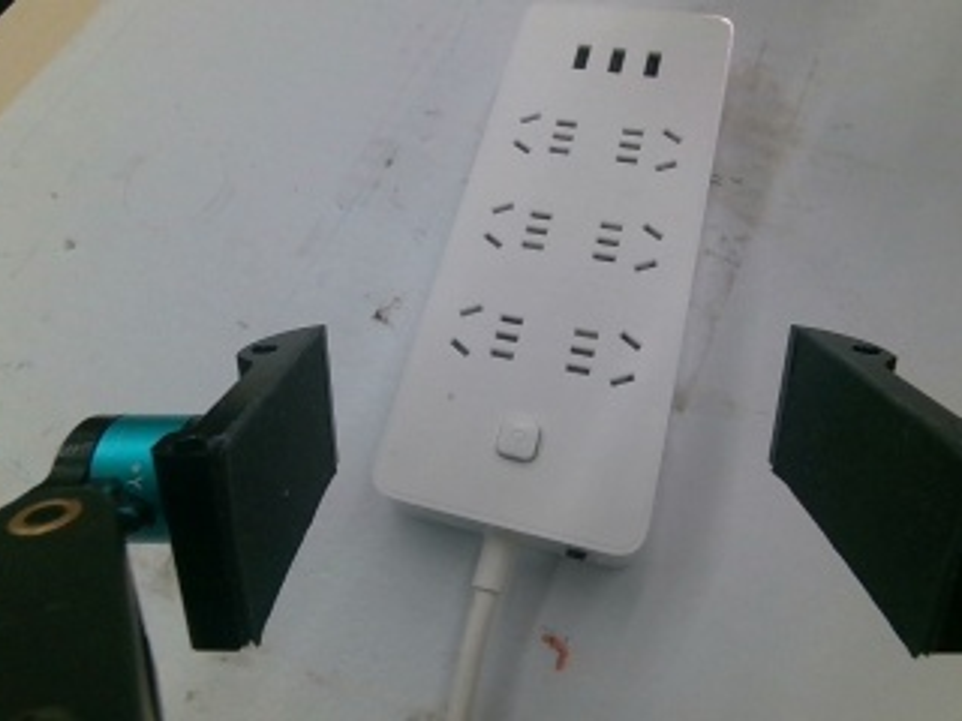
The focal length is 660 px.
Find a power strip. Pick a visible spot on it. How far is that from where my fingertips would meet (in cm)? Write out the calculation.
Where the fingertips would meet: at (551, 403), depth ~ 11.4 cm
Power strip: at (530, 422), depth ~ 20.2 cm
Forward = object depth - fingertip depth = 20.2 - 11.4 = 8.8 cm
Right of the fingertips ~ 0.1 cm
Down from the fingertips ~ 1.2 cm
Straight-line distance = sqrt(forward**2 + right**2 + down**2) = sqrt(8.8**2 + 0.1**2 + 1.2**2) = 8.9 cm
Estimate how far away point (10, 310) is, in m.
0.28
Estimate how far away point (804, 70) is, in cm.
28.0
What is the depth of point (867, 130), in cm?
26.5
